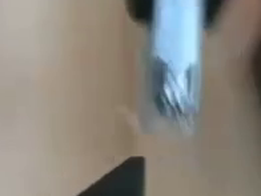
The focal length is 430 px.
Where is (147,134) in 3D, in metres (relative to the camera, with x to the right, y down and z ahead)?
(0.008, 0.017, 0.201)

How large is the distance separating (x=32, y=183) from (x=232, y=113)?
3.92 inches

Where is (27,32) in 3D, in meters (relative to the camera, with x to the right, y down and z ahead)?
(-0.047, -0.030, 0.206)

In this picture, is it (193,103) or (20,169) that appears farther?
(20,169)

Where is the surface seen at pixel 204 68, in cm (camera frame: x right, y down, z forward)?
(3.8, -1.5, 21.8)

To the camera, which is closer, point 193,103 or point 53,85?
point 193,103

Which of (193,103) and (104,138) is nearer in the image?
(193,103)

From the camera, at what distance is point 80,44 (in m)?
0.209

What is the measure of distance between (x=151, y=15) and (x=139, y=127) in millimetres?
96

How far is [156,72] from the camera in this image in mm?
110

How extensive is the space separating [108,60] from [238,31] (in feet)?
0.242

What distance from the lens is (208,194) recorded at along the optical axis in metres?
0.198

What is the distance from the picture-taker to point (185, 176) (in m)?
0.199

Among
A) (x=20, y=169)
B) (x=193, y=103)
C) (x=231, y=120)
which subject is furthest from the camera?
(x=231, y=120)

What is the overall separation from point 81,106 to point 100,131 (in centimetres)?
1.4

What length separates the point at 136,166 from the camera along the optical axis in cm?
10.0

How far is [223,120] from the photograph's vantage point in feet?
0.692

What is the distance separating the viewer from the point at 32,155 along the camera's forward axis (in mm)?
189

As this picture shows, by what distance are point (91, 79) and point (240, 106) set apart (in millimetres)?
75

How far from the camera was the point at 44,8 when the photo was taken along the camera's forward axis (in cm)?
21.1

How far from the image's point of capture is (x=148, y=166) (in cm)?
19.7

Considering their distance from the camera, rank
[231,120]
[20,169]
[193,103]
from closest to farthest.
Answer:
[193,103], [20,169], [231,120]
